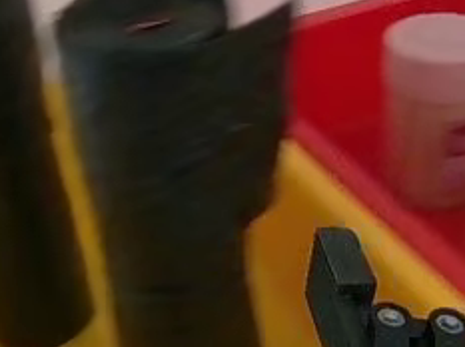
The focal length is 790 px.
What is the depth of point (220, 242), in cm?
21.6
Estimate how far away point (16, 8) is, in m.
0.254
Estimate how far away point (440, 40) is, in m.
0.345
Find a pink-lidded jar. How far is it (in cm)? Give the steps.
Position in the image: (446, 58)
Endpoints: (446, 14), (446, 206)
Span in the image = 206 - 14 = 192 px
Actual span: about 8.8 cm
Depth = focal length * actual span / span in the image = 790 * 8.8 / 192 = 36.2 cm
